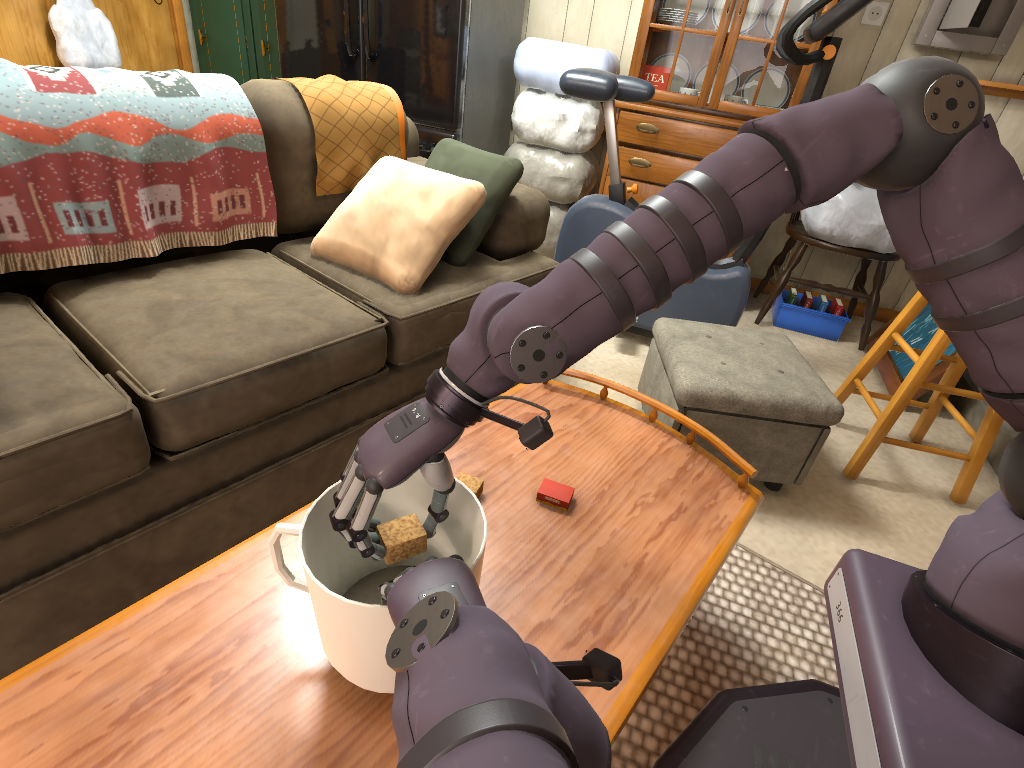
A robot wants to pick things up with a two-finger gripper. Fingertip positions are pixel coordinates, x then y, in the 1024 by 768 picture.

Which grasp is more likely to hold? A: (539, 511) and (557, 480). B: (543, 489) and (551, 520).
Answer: A

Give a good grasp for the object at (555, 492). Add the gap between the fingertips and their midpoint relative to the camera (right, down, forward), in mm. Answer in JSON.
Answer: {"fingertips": [[528, 493], [576, 510]], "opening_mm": 84, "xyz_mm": [67, 197, 910]}

